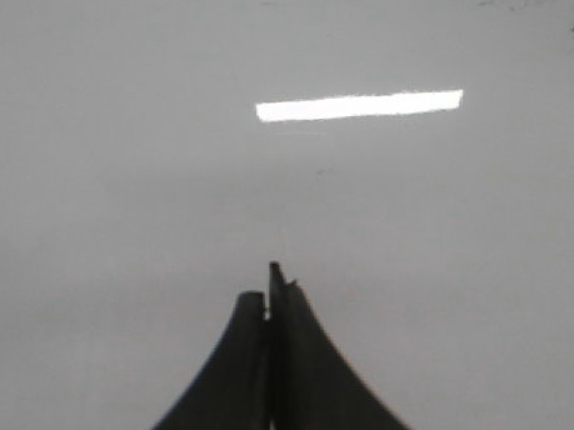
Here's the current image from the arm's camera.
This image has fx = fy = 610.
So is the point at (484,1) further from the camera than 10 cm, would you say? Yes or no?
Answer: yes
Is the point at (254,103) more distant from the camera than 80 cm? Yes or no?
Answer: no
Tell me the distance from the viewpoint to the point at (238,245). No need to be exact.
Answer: around 37 cm
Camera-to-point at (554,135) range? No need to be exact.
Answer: around 36 cm
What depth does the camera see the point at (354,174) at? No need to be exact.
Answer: around 37 cm
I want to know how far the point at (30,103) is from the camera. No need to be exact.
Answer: around 36 cm
